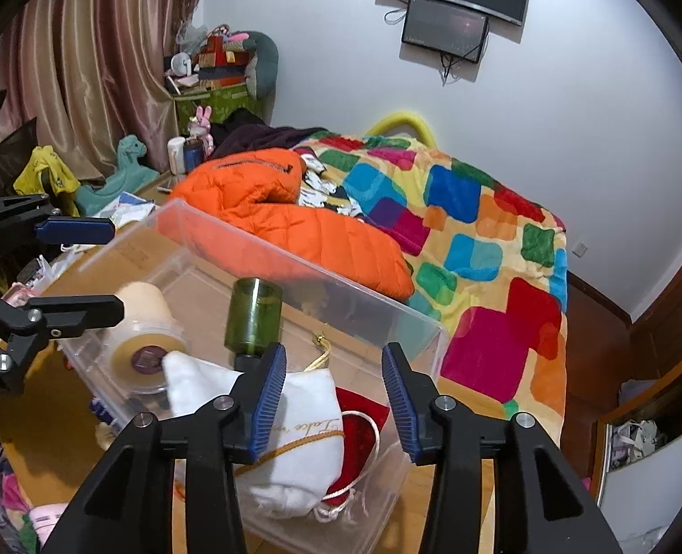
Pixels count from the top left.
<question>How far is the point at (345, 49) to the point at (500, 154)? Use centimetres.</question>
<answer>about 102.6 cm</answer>
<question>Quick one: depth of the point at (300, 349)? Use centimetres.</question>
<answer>about 22.6 cm</answer>
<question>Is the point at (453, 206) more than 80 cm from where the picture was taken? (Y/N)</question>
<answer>N</answer>
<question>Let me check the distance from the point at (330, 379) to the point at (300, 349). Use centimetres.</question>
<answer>about 6.4 cm</answer>
